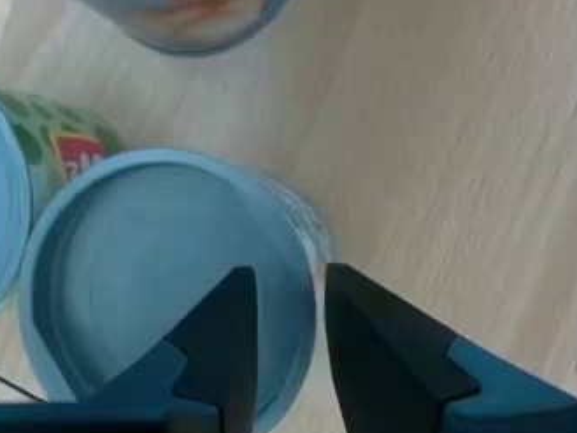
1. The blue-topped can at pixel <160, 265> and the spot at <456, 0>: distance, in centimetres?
10.8 cm.
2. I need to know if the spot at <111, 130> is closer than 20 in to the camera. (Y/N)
Y.
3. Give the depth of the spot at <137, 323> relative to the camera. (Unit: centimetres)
12.0 cm.
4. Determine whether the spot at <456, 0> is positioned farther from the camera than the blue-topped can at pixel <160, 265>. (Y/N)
Y.
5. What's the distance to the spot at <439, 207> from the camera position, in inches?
6.3 in.
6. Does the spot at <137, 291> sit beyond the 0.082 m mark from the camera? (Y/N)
Y.
